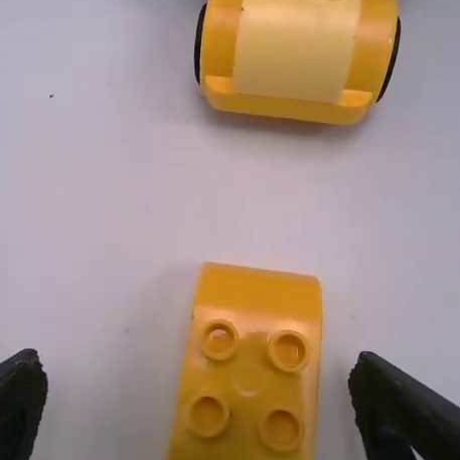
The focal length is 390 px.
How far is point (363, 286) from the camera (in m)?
0.117
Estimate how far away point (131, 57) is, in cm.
15.6
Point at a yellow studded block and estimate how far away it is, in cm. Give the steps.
Pixel: (247, 404)
Endpoints: (182, 365), (317, 376)
Span in pixels = √((317 - 182)² + (376 - 365)²) = 135 px
Actual span ≈ 3.1 cm
Distance from the camera = focal length × actual span / span in pixels = 390 × 3.1 / 135 = 9.0 cm
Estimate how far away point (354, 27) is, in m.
0.107
